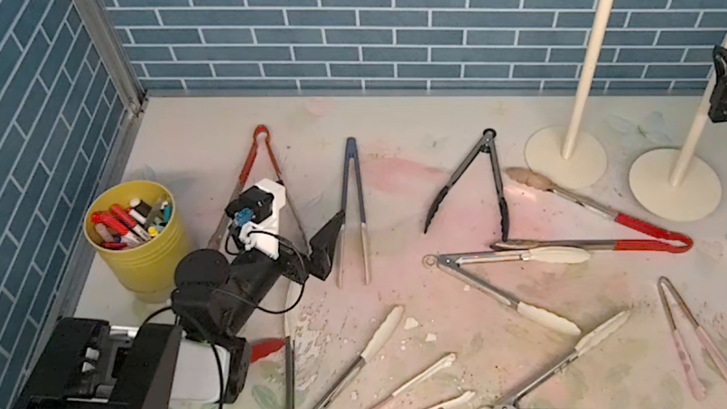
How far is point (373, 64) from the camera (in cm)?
122.4
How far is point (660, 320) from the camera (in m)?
0.95
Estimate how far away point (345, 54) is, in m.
1.21
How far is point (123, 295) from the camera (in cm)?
96.4
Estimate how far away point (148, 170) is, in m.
1.12
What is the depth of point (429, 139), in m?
1.17
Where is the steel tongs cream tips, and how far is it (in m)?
(545, 318), 0.924 m
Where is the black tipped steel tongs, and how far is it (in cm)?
(486, 143), 115.5 cm
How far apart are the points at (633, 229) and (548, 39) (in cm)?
36.2
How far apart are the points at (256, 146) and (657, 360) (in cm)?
71.4
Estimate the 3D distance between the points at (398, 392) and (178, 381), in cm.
35.7
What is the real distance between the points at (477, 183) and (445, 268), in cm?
17.4
